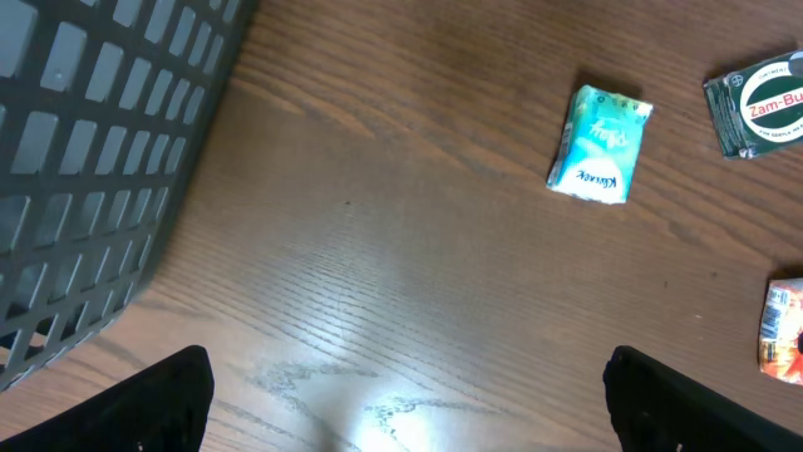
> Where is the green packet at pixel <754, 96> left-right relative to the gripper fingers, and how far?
That's 0.248 m to the right.
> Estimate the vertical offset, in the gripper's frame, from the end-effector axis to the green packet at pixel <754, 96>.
Shift 0.030 m up.
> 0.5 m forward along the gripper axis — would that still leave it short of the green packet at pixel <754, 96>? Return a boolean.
False
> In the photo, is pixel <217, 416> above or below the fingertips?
In the photo, pixel <217, 416> is below the fingertips.
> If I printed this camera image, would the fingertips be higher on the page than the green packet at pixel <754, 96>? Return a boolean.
False.
